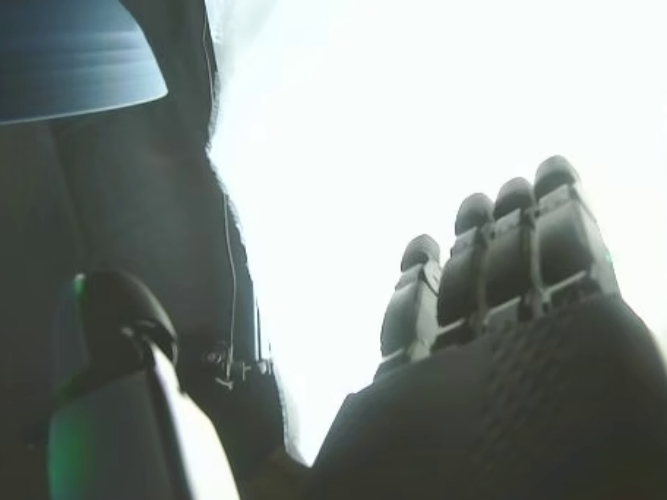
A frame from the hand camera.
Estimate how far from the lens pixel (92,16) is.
Approx. 202 mm.
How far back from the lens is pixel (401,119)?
Approx. 354 mm.
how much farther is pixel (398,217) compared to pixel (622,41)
Approx. 192 mm.
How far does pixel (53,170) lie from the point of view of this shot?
Approx. 625 mm.
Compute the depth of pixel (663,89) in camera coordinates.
Approx. 207 mm.
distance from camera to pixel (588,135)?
Approx. 251 mm.
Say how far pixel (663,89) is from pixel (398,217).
Approx. 234 mm.
